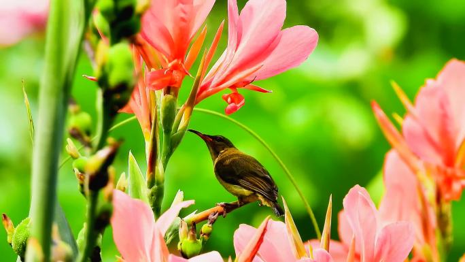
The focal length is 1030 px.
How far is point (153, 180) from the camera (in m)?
0.758
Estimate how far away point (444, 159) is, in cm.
100.1
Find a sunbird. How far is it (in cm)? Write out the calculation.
Location: (241, 173)
Edges: (189, 129), (283, 214)
Apparent size = √((283 − 189)² + (214 − 129)²) = 127 px
Real size ≈ 10.3 cm
Depth = focal length × real size / apparent size = 1030 × 10.3 / 127 = 83.5 cm
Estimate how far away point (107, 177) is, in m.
0.575
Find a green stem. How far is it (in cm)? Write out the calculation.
Location: (278, 160)
Edges: (196, 107), (320, 238)
Apparent size = √((320 − 196)² + (238 − 107)²) = 180 px
Real size ≈ 13.7 cm
Depth = focal length × real size / apparent size = 1030 × 13.7 / 180 = 78.4 cm
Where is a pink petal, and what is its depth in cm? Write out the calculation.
Location: (431, 127)
Edges: (428, 84), (434, 163)
Apparent size = √((434 − 428)² + (163 − 84)²) = 79 px
Real size ≈ 7.8 cm
Depth = focal length × real size / apparent size = 1030 × 7.8 / 79 = 101.7 cm
